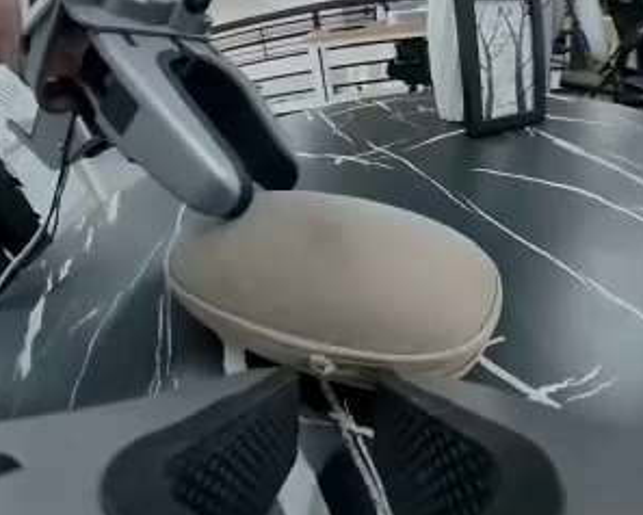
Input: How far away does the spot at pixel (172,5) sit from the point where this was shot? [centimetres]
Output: 13.4 cm.
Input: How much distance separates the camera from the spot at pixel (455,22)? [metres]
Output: 0.248 m.
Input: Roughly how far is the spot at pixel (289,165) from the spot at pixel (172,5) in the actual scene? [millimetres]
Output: 110 mm.
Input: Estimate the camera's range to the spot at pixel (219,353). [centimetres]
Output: 16.4 cm.
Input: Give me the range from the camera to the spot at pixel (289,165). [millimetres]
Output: 178 mm.
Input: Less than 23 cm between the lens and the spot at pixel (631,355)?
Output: Yes.
